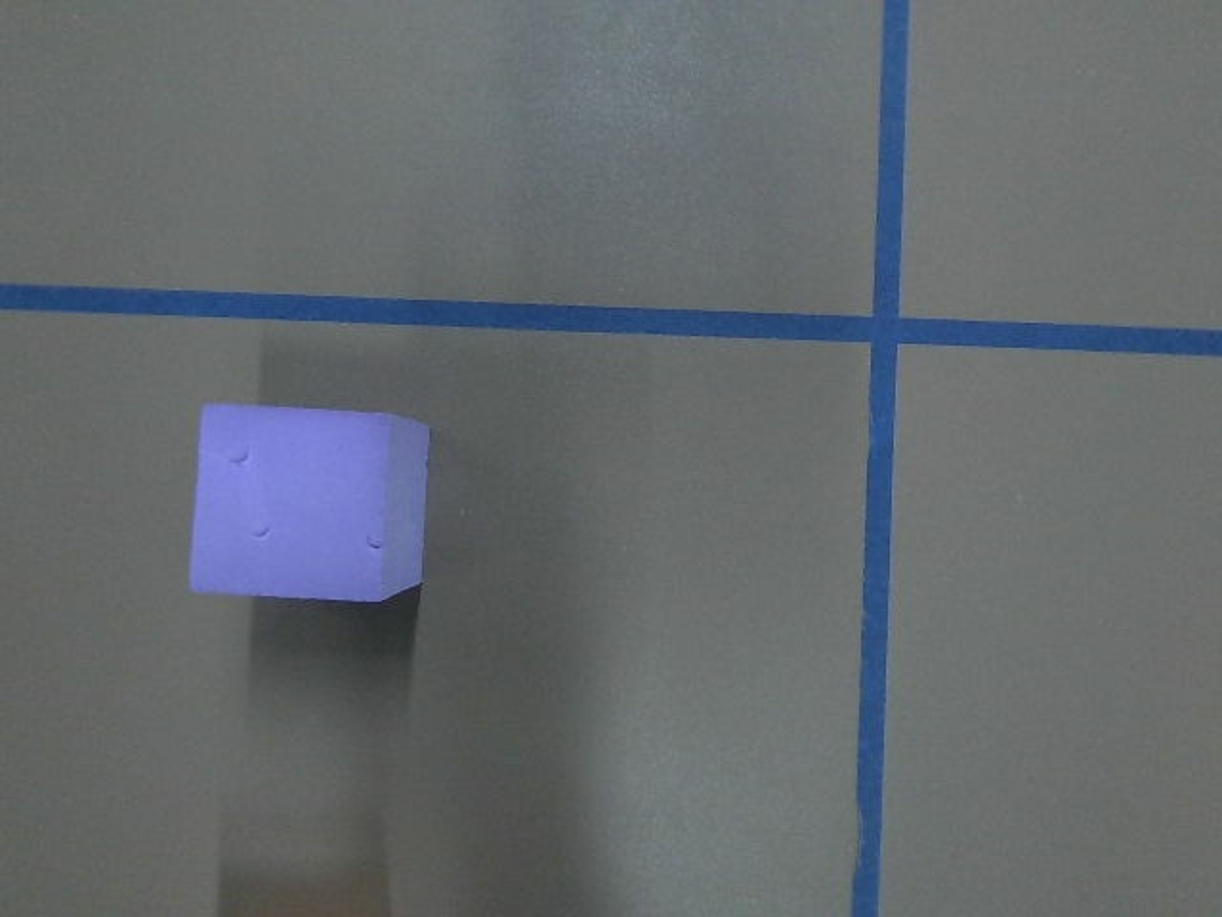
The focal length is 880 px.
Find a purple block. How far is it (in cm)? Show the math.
Position in the image: (308, 495)
Endpoints: (196, 497), (423, 510)
Size in the image = sqrt((423 - 196)**2 + (510 - 497)**2) = 227 px
Real size ~ 7.6 cm
Distance = focal length * real size / size in the image = 880 * 7.6 / 227 = 29.5 cm
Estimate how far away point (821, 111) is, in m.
0.342
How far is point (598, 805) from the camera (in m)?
0.335
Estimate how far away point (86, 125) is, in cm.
34.4
